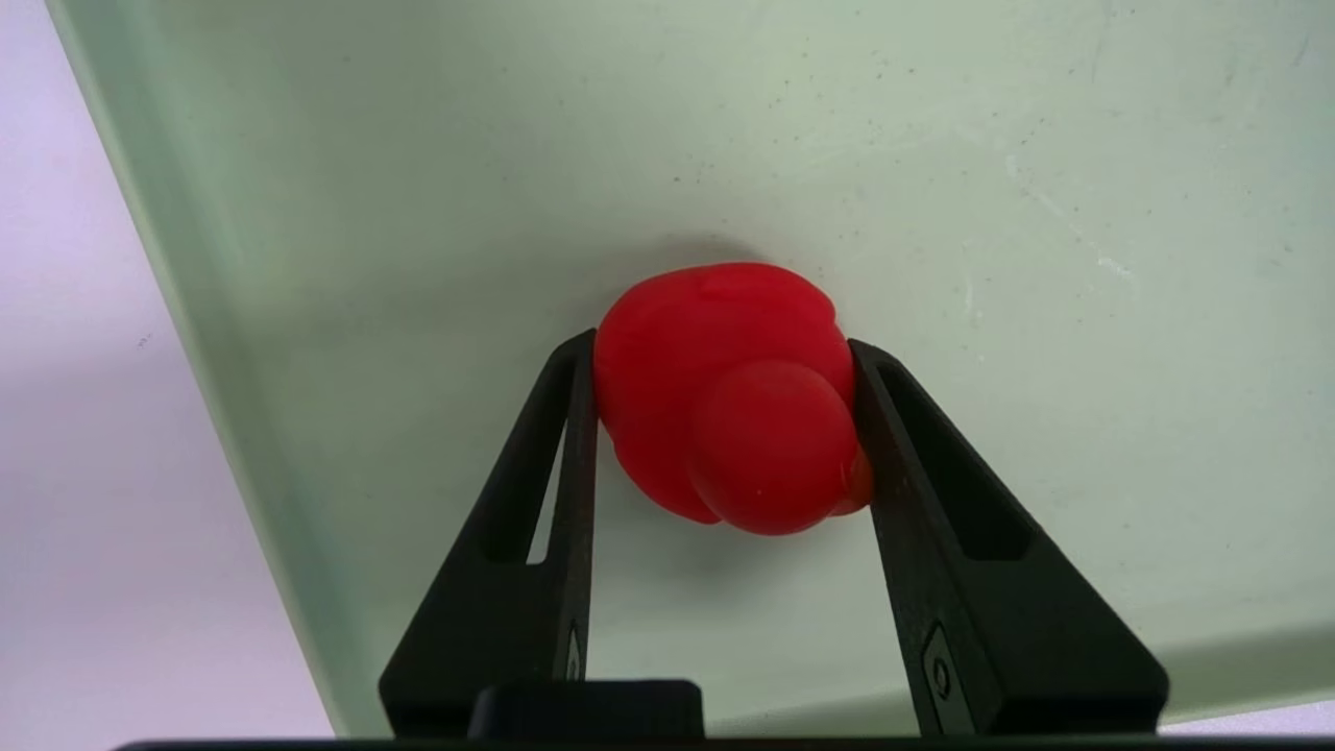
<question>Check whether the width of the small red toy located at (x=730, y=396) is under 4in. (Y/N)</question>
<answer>Y</answer>
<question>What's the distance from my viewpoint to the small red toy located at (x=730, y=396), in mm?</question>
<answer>Approx. 107mm</answer>
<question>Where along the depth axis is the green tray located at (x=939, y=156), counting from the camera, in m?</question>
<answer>Approx. 0.121m</answer>
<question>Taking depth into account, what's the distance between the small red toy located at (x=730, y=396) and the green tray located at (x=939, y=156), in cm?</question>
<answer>Approx. 6.0cm</answer>
